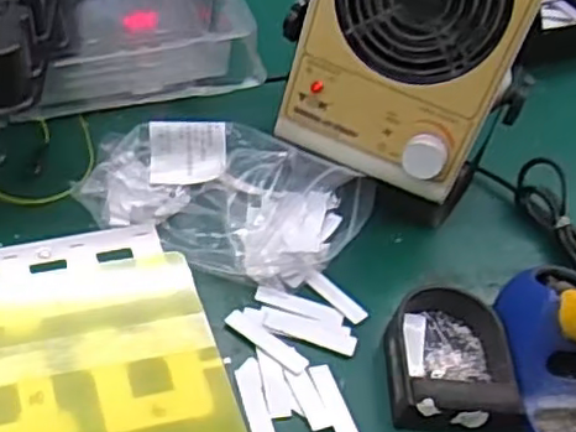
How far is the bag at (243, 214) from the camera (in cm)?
59.6
